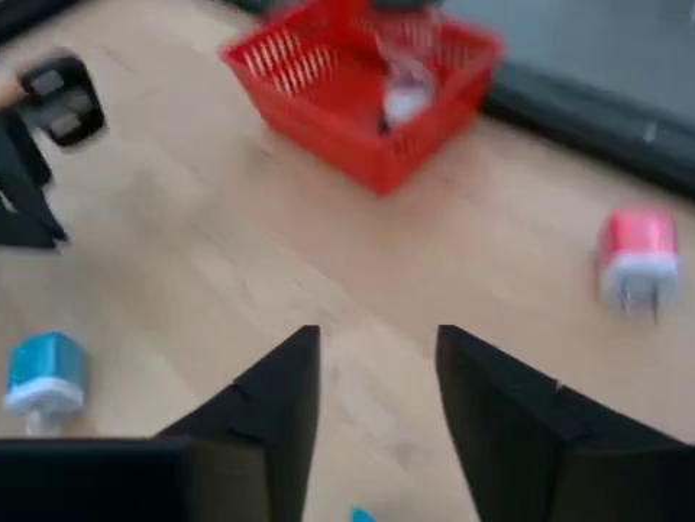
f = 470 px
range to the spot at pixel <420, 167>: 303mm
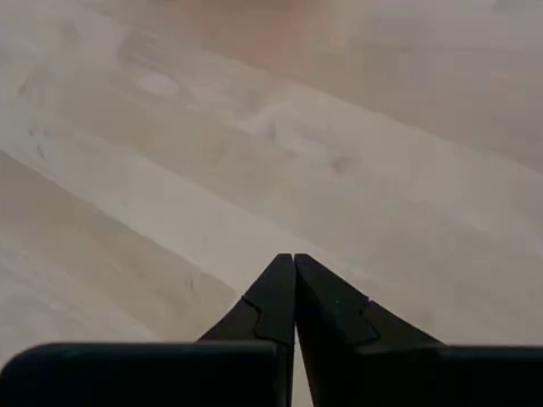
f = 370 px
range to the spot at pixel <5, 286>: 249mm
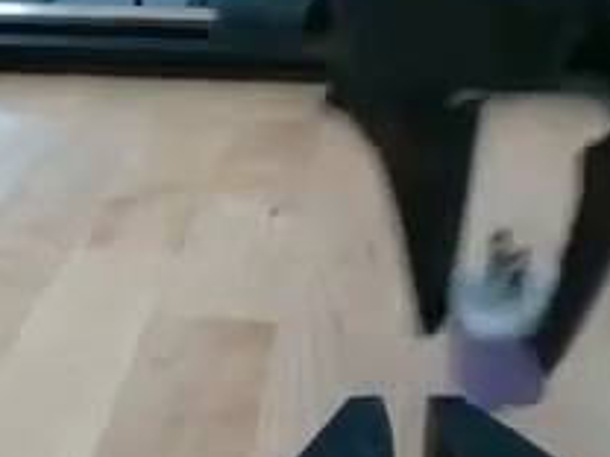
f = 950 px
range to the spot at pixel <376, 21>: 197mm
